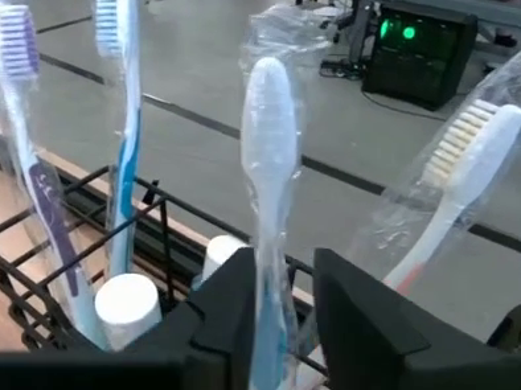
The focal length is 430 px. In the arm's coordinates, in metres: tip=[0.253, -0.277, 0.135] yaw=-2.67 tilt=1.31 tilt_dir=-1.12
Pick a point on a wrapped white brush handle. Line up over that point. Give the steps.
Wrapped white brush handle: pixel (267, 204)
Going straight down, the gripper lands at: (281, 288)
Gap right in the image: about -0.005 m
Gap up in the image: about 0.013 m
Image right, in the arm's axes = (cos(yaw), sin(yaw)) = (cos(-2.67), sin(-2.67)) = (-0.891, -0.454)
Image up, in the arm's axes = (-sin(yaw), cos(yaw)) = (0.454, -0.891)
Move = gap right * image right + gap up * image up = -0.005 * (-0.891, -0.454) + 0.013 * (0.454, -0.891) = (0.010, -0.009) m
Target = tip + move = (0.253, -0.277) + (0.010, -0.009) = (0.263, -0.286) m
Length of the move = sqrt(0.010^2 + (-0.009)^2) = 0.013 m
Lined up to begin with (within 0.02 m)? 0.013 < 0.02, so yes
